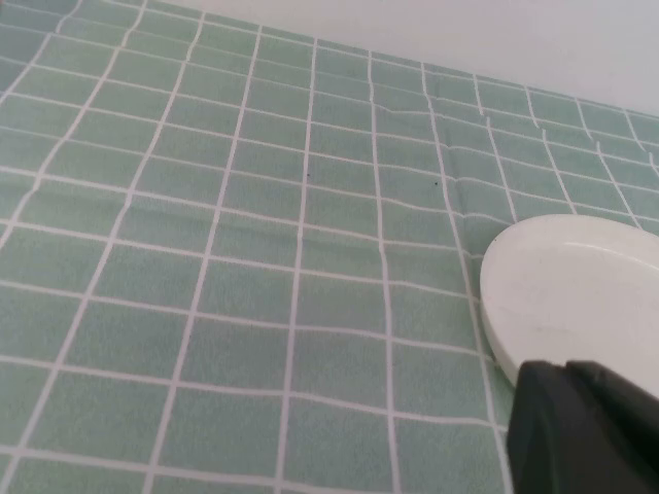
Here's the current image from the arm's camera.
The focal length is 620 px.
Is the spot at pixel (120, 421) nearer to the camera than the spot at pixel (567, 16), or the other way round? the spot at pixel (120, 421)
Is the spot at pixel (58, 454) nearer to the camera than the spot at pixel (268, 173), or the other way round? the spot at pixel (58, 454)
Is the spot at pixel (453, 426) nearer to the camera than the spot at pixel (208, 18), or the other way round? the spot at pixel (453, 426)
If I'm looking through this camera, how far away is the spot at pixel (238, 255)? approx. 0.380 m
What's the straight distance from the spot at pixel (238, 255) over to the spot at pixel (120, 421)? approx. 0.129 m
